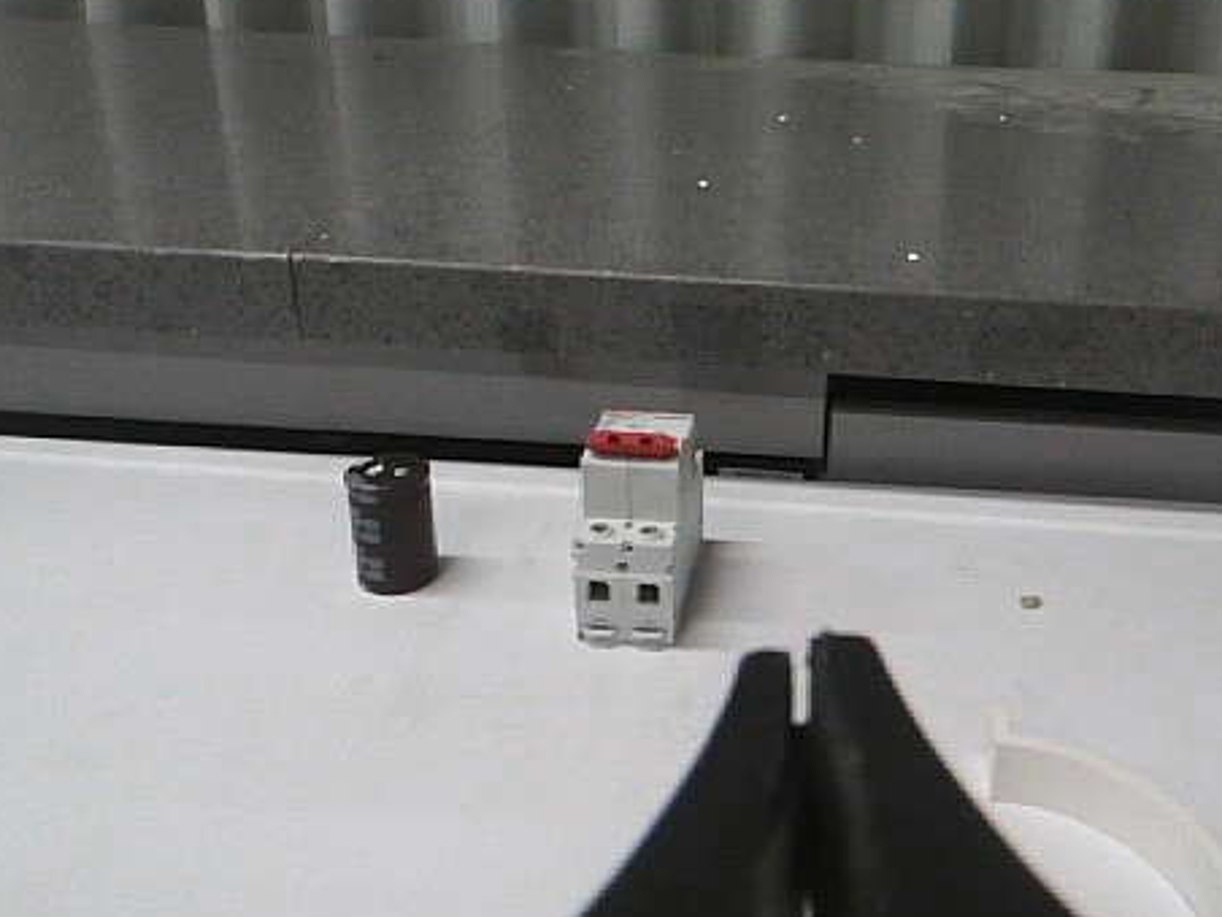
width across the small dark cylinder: 2.8 cm
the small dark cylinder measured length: 5.2 cm
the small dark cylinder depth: 48.7 cm
